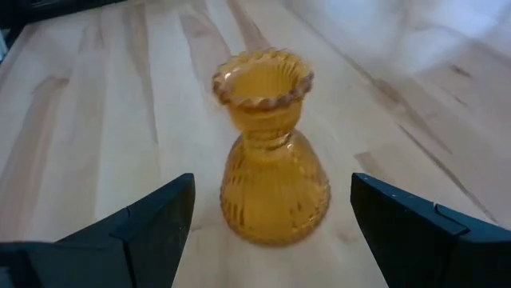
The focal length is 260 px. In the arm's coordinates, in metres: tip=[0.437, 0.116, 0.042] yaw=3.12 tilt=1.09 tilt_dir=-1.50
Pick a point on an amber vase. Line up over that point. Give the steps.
Amber vase: pixel (275, 187)
Where the gripper would land: (286, 228)
Offset right in the picture ≈ -0.003 m
Offset up in the picture ≈ 0.012 m
Picture right, in the arm's axes = (cos(yaw), sin(yaw)) = (cos(3.12), sin(3.12)) = (-1.000, 0.022)
Picture up, in the arm's axes = (-sin(yaw), cos(yaw)) = (-0.022, -1.000)
Move = offset right × picture right + offset up × picture up = -0.003 × (-1.000, 0.022) + 0.012 × (-0.022, -1.000) = (0.003, -0.012) m
New position = tip + move = (0.437, 0.116) + (0.003, -0.012) = (0.440, 0.104) m
Length of the move = √(0.003² + (-0.012)²) = 0.012 m
Lined up before the move (within 0.02 m)? 0.012 < 0.02, so yes
